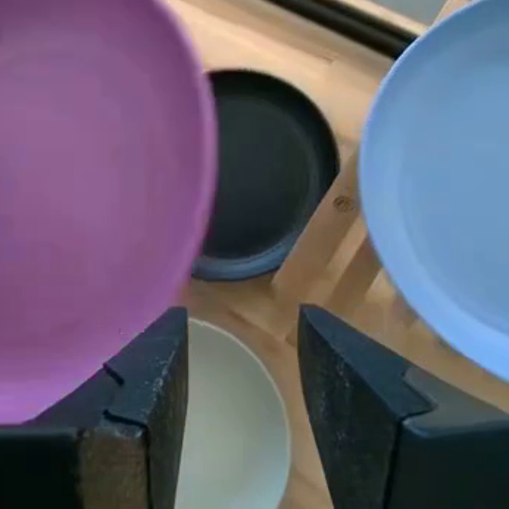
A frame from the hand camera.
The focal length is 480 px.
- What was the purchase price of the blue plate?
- The price of the blue plate cannot be determined from the photo.
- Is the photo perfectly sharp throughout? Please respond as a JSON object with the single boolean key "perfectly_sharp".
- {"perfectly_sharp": false}
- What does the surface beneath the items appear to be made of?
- The surface appears to be made of light brown wood.
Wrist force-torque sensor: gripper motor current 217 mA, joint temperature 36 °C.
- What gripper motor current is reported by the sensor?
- The reported gripper motor current is 217 mA.
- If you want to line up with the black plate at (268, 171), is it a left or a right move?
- right
